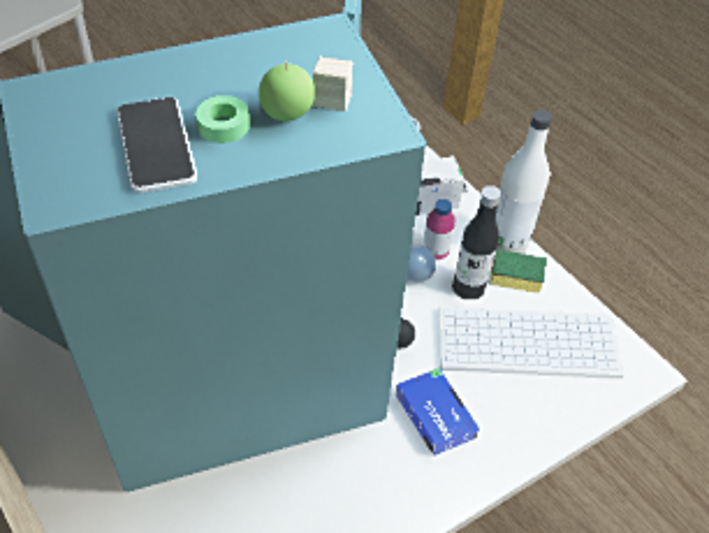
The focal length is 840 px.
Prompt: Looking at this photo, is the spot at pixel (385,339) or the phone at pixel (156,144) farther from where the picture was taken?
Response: The spot at pixel (385,339).

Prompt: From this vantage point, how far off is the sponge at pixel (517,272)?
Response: It's 1.53 metres away.

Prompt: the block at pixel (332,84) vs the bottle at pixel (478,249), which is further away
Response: Probably the bottle.

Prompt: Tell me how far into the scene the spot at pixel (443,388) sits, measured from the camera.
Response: Roughly 1.36 metres.

